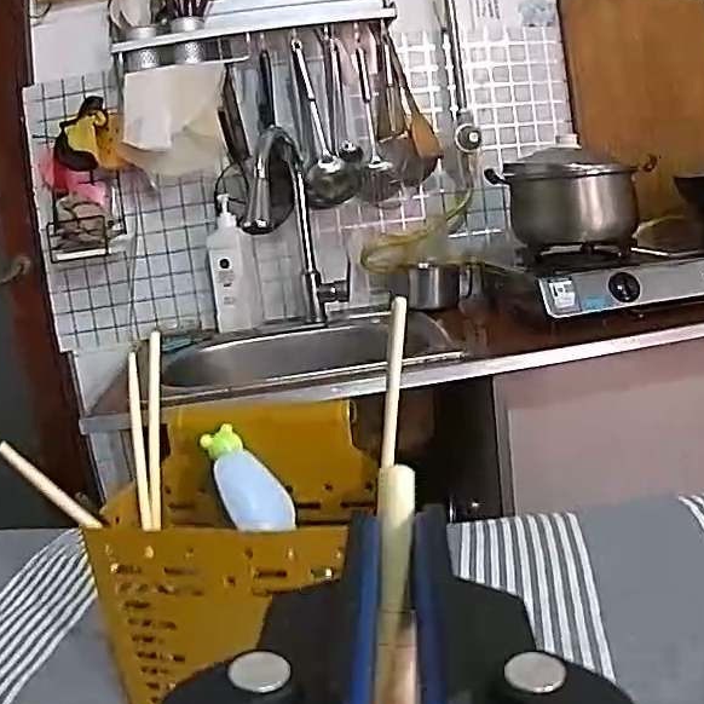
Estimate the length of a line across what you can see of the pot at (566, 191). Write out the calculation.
Real size ≈ 17.9 cm
Edge pixels: (569, 145), (574, 244)
Size in the image = sqrt((574 - 569)^2 + (244 - 145)^2) = 99 px
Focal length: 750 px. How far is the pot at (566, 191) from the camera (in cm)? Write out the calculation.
Distance from the camera = focal length * real size / size in the image = 750 * 17.9 / 99 = 135.6 cm
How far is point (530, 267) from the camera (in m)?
1.30
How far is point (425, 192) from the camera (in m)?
1.58
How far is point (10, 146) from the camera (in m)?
1.44
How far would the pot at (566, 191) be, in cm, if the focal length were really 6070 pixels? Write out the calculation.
Distance from the camera = focal length * real size / size in the image = 6070 * 17.9 / 99 = 1097.5 cm
